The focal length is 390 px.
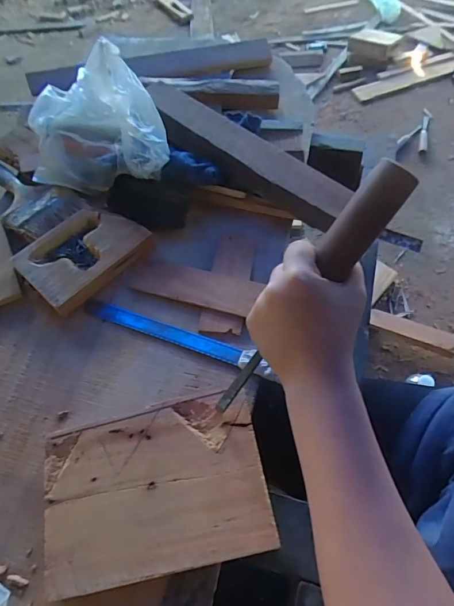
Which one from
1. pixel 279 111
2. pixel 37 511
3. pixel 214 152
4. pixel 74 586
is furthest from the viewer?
pixel 279 111

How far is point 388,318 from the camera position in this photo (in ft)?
3.647

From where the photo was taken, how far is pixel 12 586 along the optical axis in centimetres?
32.4

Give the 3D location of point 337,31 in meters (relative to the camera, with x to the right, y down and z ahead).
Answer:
(0.625, -1.542, 2.236)

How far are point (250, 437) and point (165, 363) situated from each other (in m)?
0.122

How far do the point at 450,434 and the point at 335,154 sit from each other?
41.7 centimetres

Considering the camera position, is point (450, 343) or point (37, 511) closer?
point (37, 511)

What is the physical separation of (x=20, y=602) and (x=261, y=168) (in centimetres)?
49.5

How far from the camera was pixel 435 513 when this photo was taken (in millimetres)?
361

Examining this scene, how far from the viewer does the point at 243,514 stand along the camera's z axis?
1.067 feet

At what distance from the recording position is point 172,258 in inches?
19.16

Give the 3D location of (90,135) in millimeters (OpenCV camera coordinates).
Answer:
(-193, -236, 556)

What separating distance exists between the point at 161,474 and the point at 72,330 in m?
0.199

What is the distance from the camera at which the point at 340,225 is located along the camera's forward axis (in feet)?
0.960

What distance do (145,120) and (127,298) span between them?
23.1 centimetres

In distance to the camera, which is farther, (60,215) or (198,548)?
(60,215)

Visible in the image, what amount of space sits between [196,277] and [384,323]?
79.1cm

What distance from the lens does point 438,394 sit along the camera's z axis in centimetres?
43.5

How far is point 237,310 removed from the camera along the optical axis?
1.433 ft

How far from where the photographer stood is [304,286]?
0.282 m

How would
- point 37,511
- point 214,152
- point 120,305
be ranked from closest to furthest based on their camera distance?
point 37,511 < point 120,305 < point 214,152

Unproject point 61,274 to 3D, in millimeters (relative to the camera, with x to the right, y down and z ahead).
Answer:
(-194, -33, 461)

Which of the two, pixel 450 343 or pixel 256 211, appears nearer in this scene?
pixel 256 211
